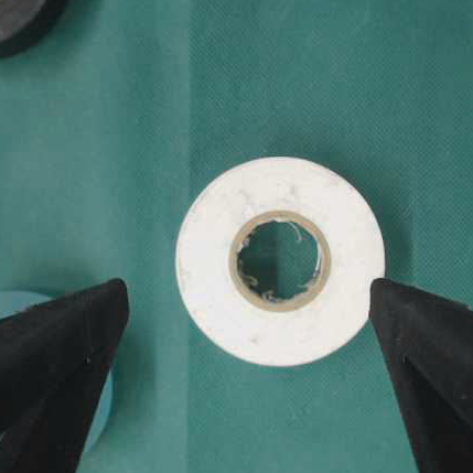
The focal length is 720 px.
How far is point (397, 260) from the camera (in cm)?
27.3
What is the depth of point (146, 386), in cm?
28.0
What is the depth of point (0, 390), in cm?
9.5
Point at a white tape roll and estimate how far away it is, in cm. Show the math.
Pixel: (297, 330)
Edge pixels: (241, 358), (315, 163)
Apparent size = √((315 − 241)² + (358 − 163)²) = 209 px
Actual size ≈ 7.5 cm
Distance from the camera = focal length × actual size ÷ apparent size = 720 × 7.5 ÷ 209 = 25.8 cm
